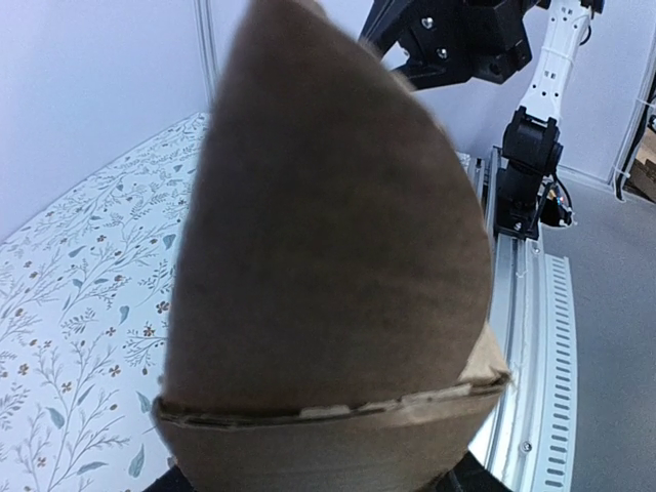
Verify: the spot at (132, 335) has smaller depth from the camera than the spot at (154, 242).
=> Yes.
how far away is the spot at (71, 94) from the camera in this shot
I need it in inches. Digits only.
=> 21
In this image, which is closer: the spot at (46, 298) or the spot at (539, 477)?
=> spot at (539, 477)
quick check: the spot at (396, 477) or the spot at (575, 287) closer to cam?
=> spot at (396, 477)
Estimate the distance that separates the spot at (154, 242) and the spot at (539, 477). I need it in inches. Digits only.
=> 21
